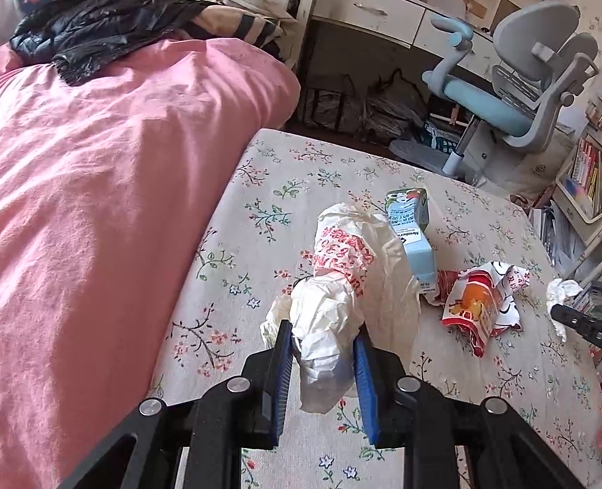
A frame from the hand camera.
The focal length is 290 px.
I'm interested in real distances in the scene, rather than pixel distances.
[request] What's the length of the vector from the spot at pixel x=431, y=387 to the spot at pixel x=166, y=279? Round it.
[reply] About 20 cm apart.
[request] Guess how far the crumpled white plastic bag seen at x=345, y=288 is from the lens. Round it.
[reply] It's 11 cm away.
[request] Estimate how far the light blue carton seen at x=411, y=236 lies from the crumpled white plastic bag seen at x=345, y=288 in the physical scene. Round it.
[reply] I'd say 12 cm.
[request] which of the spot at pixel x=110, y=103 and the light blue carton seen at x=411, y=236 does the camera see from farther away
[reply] The spot at pixel x=110, y=103 is more distant.
